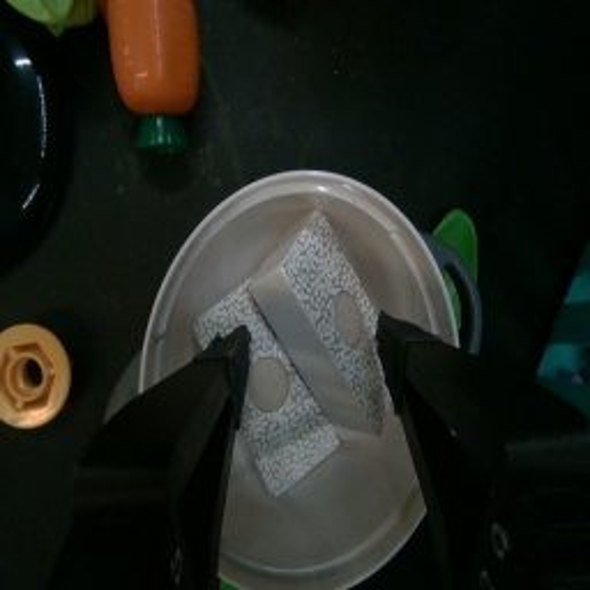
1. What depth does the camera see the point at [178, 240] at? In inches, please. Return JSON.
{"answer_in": 6.9}
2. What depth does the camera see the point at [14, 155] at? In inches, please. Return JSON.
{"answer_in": 5.6}
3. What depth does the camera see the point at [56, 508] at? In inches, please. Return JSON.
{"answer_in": 6.5}
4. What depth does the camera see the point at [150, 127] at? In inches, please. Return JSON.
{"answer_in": 5.7}
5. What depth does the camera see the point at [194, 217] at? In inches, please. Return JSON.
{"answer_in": 6.9}
